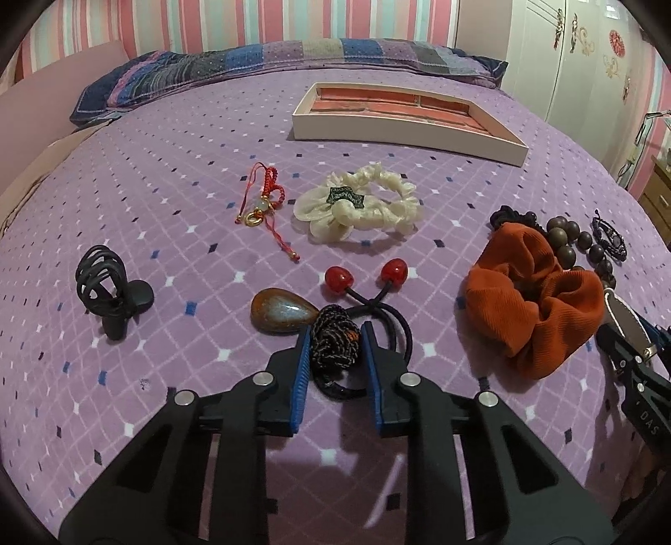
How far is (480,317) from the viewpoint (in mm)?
114

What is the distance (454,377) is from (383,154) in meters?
0.247

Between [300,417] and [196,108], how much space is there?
678 mm

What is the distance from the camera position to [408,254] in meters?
0.167

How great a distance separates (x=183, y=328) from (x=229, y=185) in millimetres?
151

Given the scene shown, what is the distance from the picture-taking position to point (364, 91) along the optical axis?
1.419 feet

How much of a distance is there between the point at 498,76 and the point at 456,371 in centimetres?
143.6

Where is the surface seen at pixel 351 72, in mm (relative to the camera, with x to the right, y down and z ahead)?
(59, -703, 742)

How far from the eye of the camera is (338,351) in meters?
0.110

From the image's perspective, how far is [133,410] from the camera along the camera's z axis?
0.297ft

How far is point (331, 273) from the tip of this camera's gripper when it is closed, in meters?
0.034

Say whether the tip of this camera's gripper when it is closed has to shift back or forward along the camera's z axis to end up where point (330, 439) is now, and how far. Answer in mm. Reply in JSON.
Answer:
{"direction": "back", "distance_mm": 35}

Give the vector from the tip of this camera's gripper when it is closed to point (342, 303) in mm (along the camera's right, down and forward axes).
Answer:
(4, -15, 12)

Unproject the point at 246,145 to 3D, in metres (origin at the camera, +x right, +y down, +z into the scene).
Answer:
(-0.112, -0.155, 0.291)

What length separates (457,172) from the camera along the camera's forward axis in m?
0.258

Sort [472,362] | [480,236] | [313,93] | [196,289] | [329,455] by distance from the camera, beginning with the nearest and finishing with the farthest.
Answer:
[329,455]
[472,362]
[196,289]
[480,236]
[313,93]

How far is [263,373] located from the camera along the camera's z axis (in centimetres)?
7.7

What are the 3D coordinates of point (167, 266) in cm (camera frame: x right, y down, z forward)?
(-11.9, -0.1, 15.6)

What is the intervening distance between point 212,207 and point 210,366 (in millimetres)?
140

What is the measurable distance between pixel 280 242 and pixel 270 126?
0.259 metres

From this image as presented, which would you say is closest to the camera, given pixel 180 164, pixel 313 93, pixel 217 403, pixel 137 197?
pixel 217 403

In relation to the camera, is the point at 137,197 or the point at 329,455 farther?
the point at 137,197

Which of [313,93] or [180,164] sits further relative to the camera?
[313,93]

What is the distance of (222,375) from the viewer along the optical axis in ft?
0.368

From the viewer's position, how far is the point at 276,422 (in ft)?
0.197

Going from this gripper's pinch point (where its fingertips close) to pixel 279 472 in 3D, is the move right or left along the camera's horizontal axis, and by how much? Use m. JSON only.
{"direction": "left", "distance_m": 0.024}

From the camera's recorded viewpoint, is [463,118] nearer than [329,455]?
No
